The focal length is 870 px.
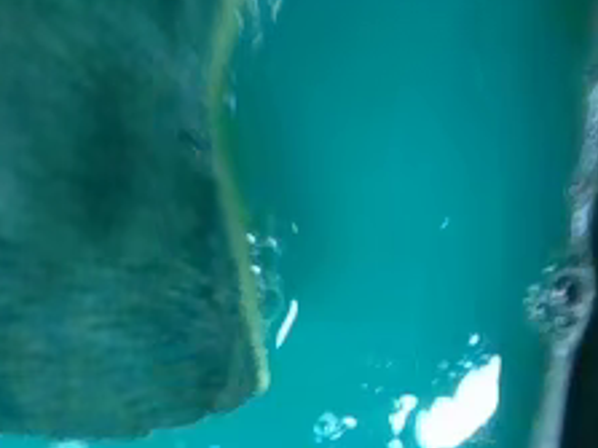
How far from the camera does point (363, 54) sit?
152mm

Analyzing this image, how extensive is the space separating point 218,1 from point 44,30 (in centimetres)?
2.7

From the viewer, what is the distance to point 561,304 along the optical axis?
0.596 feet

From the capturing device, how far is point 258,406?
0.563ft

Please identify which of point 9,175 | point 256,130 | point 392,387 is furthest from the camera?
point 392,387

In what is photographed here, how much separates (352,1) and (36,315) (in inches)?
2.90

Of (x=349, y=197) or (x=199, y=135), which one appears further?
(x=349, y=197)

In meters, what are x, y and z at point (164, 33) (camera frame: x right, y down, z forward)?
(-0.021, -0.029, 0.131)

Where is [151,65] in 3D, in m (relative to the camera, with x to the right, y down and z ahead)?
(-0.023, -0.024, 0.132)

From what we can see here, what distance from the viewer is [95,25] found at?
127mm

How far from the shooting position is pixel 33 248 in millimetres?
135

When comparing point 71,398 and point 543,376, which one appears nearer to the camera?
point 71,398

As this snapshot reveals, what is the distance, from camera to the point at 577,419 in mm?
190

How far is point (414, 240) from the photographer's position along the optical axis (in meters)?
0.168

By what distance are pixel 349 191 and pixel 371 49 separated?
26mm

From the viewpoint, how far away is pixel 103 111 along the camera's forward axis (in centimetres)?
13.1

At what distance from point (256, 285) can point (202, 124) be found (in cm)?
3.3

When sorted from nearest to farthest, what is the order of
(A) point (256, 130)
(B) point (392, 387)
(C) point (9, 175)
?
(C) point (9, 175) < (A) point (256, 130) < (B) point (392, 387)

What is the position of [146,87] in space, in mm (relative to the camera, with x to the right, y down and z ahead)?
(-24, -21, 133)

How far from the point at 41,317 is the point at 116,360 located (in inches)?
0.58

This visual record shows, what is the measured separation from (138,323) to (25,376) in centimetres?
2.1

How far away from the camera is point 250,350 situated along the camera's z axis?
6.07 inches

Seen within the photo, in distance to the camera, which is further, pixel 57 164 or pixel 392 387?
pixel 392 387
